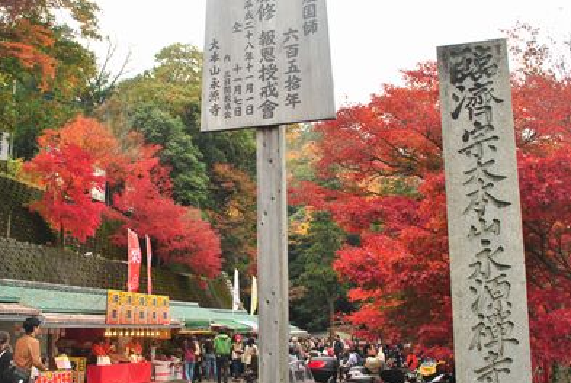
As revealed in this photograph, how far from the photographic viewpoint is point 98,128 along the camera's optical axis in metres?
28.2

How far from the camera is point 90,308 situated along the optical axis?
18.6 m

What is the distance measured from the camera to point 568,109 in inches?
436

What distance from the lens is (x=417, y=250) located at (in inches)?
279

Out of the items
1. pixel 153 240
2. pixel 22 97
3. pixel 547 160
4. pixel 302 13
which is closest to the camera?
pixel 302 13

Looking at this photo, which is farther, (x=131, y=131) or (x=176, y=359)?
(x=131, y=131)

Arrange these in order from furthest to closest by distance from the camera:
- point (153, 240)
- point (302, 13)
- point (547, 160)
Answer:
point (153, 240) → point (547, 160) → point (302, 13)

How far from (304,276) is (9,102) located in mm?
28306

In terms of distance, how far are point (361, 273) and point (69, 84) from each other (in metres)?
15.7

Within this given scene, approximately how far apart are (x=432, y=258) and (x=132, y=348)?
17.7m

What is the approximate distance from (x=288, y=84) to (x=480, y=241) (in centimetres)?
203

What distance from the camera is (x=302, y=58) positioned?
501 centimetres

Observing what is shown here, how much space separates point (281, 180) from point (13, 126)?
19.8m

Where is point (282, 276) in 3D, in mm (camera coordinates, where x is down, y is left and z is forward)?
(627, 23, 4861)

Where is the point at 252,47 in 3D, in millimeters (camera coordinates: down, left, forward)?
(-1133, 266, 5227)

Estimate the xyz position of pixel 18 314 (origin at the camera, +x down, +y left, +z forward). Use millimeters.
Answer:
(2725, 5940, 14225)

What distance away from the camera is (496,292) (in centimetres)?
538

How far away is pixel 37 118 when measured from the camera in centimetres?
2230

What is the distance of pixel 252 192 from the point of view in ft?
135

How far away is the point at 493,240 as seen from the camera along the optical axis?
18.0 feet

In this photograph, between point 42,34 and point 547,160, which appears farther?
point 42,34

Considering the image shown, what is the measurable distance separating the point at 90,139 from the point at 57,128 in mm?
1908

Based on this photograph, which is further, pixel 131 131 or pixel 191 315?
pixel 131 131
